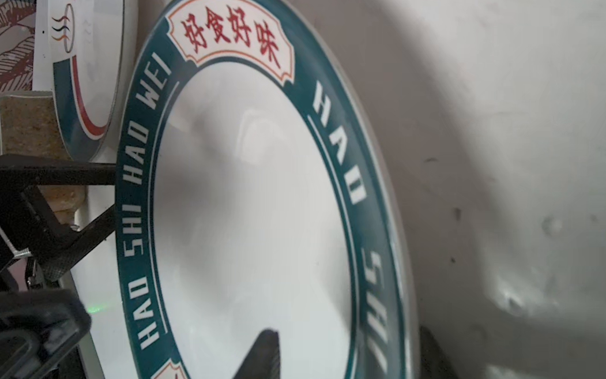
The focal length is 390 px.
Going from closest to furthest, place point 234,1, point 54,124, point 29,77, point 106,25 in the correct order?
point 234,1
point 106,25
point 54,124
point 29,77

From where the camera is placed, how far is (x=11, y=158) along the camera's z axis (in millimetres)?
215

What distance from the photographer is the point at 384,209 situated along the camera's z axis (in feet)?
0.241

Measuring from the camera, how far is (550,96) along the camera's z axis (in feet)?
0.214

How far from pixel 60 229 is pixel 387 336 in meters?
0.210

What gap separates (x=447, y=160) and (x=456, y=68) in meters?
0.019

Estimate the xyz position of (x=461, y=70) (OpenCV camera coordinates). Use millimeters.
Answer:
(34, -24, 77)

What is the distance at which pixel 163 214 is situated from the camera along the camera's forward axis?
0.199 metres

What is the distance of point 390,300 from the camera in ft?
0.252

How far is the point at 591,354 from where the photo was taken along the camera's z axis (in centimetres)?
7.0

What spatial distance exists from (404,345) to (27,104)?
13.47 inches

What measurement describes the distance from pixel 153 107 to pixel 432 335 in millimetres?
148

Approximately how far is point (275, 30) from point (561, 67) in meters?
0.068

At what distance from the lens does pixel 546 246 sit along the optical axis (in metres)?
0.072

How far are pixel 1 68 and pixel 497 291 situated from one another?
657mm

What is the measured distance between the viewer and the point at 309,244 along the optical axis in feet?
0.392

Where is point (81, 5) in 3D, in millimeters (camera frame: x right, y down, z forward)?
(-163, -129, 292)

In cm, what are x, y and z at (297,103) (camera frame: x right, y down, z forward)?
(-0.1, -2.3, 11.0)

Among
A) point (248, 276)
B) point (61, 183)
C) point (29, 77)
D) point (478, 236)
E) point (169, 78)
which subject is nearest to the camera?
point (478, 236)

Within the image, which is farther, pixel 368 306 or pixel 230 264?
pixel 230 264

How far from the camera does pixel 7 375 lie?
0.431 ft

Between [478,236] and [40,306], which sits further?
[40,306]

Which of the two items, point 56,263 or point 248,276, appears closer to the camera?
point 248,276
